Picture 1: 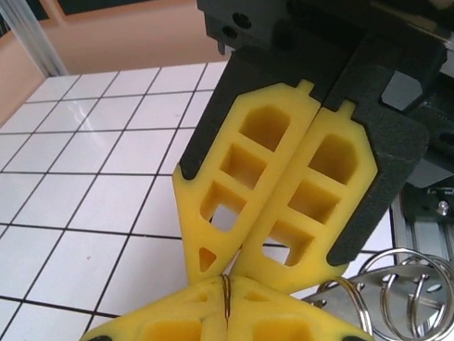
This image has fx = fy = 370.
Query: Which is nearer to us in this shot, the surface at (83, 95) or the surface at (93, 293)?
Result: surface at (93, 293)
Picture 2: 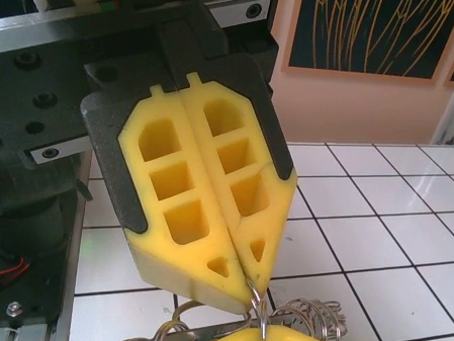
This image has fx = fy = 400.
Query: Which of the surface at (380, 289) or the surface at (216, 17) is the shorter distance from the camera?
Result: surface at (216, 17)
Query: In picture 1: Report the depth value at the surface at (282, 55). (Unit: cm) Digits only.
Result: 9.6
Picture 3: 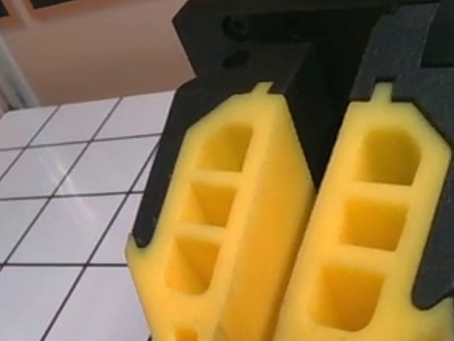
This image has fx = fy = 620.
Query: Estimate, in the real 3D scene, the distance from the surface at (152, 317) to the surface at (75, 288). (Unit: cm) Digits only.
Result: 44.3
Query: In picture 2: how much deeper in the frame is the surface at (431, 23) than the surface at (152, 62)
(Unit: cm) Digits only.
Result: 60.1
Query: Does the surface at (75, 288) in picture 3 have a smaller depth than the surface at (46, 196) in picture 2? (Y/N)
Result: N
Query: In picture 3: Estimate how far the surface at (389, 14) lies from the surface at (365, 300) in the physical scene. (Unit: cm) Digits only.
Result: 5.3
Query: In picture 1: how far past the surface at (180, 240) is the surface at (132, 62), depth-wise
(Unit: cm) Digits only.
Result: 38.9
